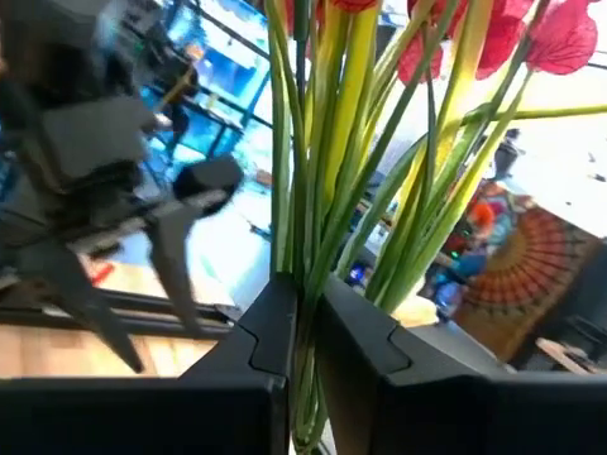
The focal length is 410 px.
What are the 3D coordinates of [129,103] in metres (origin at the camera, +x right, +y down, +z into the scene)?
(-0.088, -0.063, 0.202)

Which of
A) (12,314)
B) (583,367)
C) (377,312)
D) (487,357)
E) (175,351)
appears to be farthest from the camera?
(487,357)

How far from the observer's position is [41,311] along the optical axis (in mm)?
485

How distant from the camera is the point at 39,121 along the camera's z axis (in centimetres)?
18.4

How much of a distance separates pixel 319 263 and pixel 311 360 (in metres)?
0.03

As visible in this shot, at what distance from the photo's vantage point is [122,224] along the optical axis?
0.787 feet

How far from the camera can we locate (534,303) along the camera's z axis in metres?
4.76

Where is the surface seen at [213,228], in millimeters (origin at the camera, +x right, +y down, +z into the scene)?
(-817, 4, 3651)

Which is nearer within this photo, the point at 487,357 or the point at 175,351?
the point at 175,351

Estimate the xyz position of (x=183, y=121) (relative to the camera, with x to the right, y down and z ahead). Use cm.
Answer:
(-127.4, -112.3, 427.6)

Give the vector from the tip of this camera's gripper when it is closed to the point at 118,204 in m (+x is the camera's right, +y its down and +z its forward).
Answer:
(-0.110, -0.031, 0.123)

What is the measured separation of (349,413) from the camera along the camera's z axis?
74 millimetres

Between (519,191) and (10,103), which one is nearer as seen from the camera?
(10,103)

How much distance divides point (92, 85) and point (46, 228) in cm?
8.6

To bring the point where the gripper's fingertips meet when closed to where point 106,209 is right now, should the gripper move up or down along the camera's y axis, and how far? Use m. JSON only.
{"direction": "up", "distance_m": 0.028}

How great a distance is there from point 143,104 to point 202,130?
4521 mm

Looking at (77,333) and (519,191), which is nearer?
(77,333)

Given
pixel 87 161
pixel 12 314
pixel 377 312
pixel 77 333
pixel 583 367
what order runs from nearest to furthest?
pixel 377 312 → pixel 87 161 → pixel 12 314 → pixel 77 333 → pixel 583 367

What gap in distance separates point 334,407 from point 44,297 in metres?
0.20

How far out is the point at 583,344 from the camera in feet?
9.33

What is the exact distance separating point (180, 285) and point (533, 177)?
18.103 ft

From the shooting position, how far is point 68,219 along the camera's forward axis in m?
0.22

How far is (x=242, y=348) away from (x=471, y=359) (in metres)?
4.83

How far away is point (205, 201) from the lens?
28.2cm

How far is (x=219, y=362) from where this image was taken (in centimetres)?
6.1

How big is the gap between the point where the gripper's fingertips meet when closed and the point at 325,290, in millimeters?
17

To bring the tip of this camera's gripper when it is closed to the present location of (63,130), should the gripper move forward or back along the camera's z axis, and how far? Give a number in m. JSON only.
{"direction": "forward", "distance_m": 0.075}
